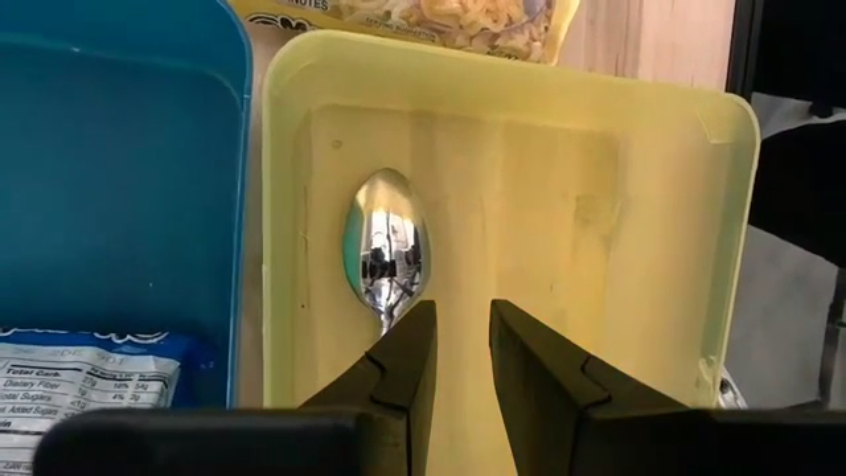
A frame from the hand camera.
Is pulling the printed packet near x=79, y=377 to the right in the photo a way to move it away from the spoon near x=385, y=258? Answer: no
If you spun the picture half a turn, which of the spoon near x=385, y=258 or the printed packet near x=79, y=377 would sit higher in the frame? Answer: the printed packet
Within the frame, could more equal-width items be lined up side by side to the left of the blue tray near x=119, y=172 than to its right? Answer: no
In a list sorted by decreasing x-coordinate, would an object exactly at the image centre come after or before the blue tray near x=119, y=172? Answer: before
